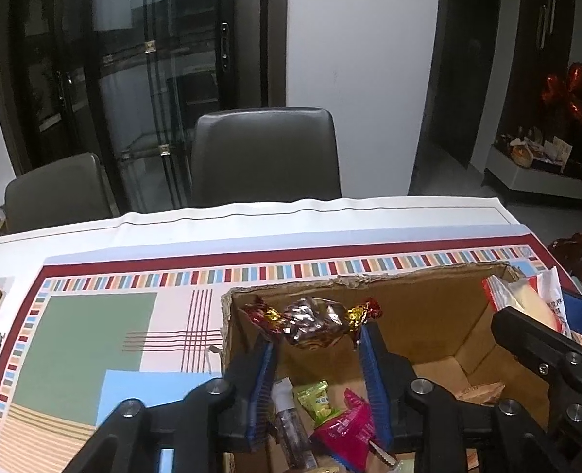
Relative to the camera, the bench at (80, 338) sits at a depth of 12.5 in.
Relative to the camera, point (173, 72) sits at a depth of 42.8 in.
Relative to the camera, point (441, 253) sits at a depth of 17.1 in.
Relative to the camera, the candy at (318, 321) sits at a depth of 4.5 in.
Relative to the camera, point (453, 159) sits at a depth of 103.2 in.
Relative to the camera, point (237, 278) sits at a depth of 15.8 in.
